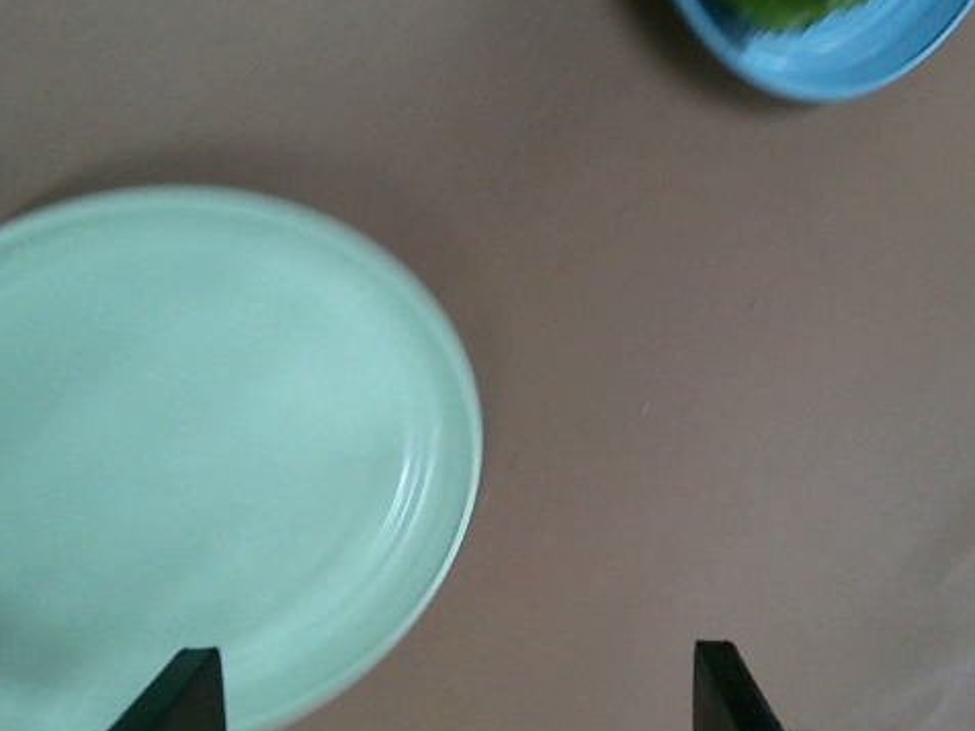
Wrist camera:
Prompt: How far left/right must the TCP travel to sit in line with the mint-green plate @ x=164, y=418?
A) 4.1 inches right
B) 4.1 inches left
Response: B) 4.1 inches left

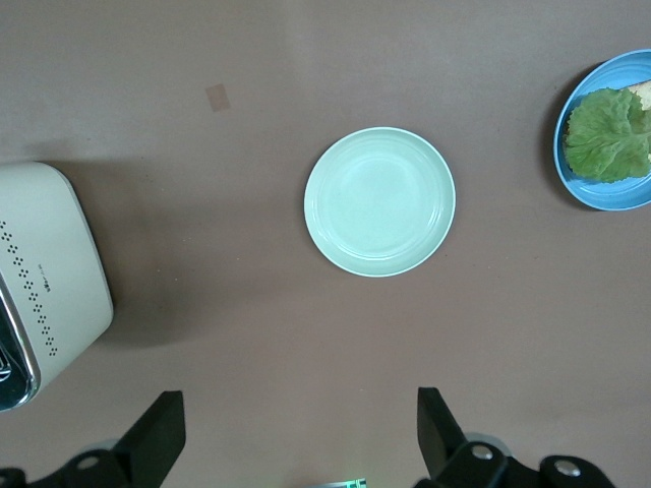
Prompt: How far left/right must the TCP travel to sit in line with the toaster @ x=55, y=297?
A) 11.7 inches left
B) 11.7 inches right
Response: A) 11.7 inches left

